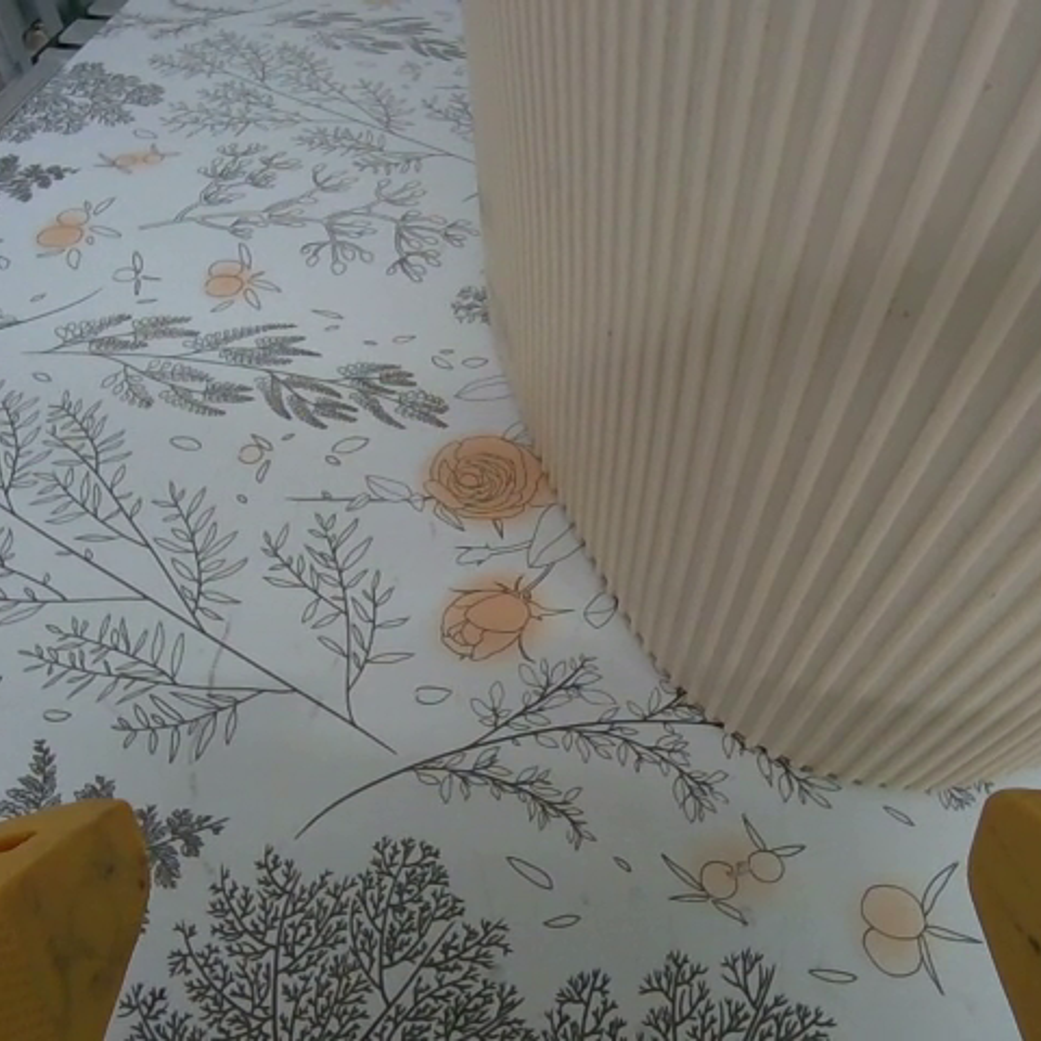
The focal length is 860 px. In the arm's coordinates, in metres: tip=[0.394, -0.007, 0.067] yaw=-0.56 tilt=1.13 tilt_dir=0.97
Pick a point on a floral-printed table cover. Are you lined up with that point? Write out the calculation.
Floral-printed table cover: pixel (181, 543)
Where the gripper would land if lowered straight down: (534, 964)
Error right in the picture ≈ -0.079 m
Error up in the picture ≈ 0.084 m
Picture right, in the arm's axes = (cos(yaw), sin(yaw)) = (cos(-0.56), sin(-0.56)) = (0.847, -0.531)
Picture up, in the arm's axes = (-sin(yaw), cos(yaw)) = (0.531, 0.847)
Move = error right × picture right + error up × picture up = -0.079 × (0.847, -0.531) + 0.084 × (0.531, 0.847) = (-0.022, 0.113) m
Target = tip + move = (0.394, -0.007) + (-0.022, 0.113) = (0.372, 0.106) m
Distance to move = √((-0.022)² + 0.113²) = 0.115 m
Lined up (within 0.02 m)? 0.115 ≥ 0.02, so no
